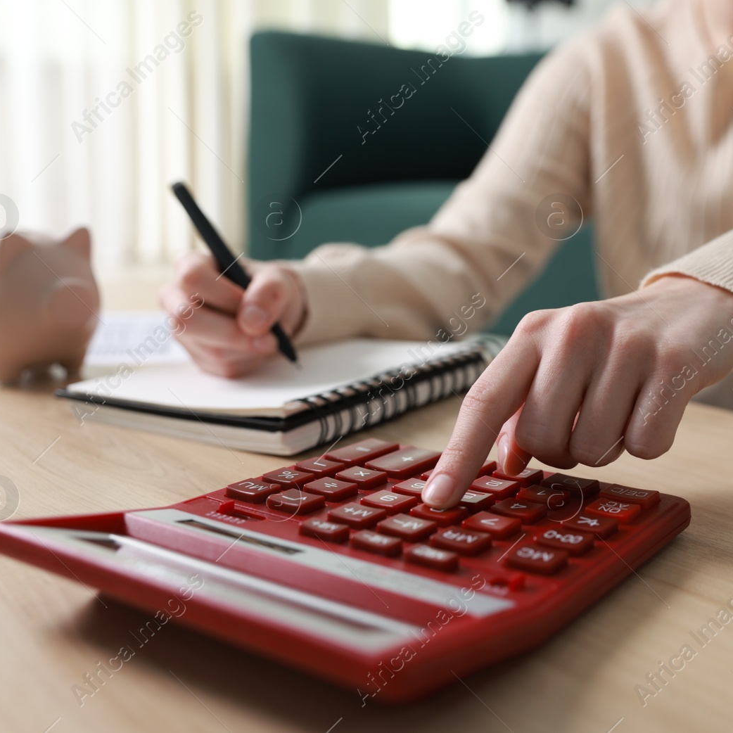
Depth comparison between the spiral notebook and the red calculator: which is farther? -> the spiral notebook
